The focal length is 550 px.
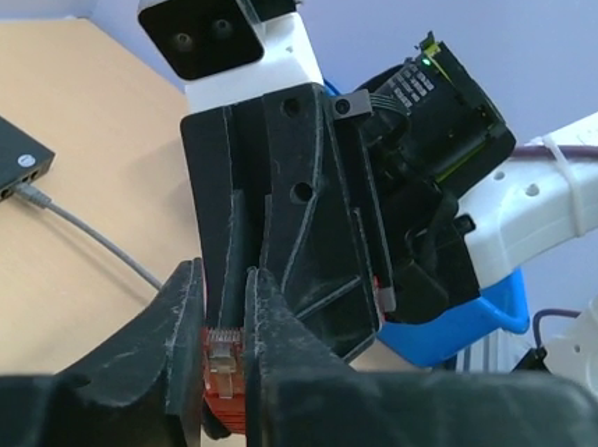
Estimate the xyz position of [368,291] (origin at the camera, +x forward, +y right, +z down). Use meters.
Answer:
(0.211, 0.026, 0.026)

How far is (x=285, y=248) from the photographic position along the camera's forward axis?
18.4 cm

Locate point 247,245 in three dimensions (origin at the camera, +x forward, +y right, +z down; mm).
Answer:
(203, -20, 8)

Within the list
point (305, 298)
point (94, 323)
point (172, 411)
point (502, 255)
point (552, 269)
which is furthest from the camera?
point (552, 269)

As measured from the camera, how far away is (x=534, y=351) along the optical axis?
1.692 ft

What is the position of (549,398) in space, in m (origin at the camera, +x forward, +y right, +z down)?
(0.035, 0.015, 0.011)

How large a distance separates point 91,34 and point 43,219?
1.487 feet

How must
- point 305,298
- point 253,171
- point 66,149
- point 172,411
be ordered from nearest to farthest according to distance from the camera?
1. point 172,411
2. point 305,298
3. point 253,171
4. point 66,149

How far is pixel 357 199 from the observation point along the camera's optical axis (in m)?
0.224

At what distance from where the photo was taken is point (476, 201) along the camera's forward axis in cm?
32.1

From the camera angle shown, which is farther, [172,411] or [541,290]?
[541,290]

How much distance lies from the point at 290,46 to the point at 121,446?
0.646ft

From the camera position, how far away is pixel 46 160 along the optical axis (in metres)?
0.494

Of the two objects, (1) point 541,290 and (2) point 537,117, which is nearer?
(2) point 537,117

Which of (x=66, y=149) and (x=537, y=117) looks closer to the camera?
(x=66, y=149)

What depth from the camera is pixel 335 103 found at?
0.214 m

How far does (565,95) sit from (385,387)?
783 millimetres

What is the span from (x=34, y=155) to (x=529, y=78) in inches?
23.81

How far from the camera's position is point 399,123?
264mm

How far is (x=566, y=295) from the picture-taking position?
0.821 m

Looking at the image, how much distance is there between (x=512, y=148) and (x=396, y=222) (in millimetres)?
69

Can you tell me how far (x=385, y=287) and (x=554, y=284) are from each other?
680mm

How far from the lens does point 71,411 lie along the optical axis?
0.125ft
